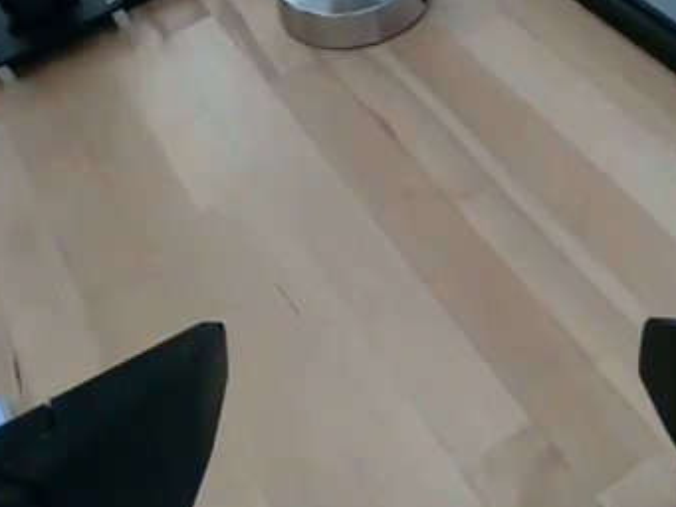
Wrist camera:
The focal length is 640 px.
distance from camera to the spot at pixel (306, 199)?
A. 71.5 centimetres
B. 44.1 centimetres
B
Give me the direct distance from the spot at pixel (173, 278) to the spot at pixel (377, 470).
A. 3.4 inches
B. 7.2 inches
B
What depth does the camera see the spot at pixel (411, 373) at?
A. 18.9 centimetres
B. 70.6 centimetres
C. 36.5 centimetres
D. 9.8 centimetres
C
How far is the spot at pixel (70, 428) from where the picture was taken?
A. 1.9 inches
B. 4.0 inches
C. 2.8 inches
C
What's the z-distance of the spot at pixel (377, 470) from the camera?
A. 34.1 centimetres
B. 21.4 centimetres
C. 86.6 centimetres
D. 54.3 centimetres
A
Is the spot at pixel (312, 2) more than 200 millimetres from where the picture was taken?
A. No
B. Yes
B
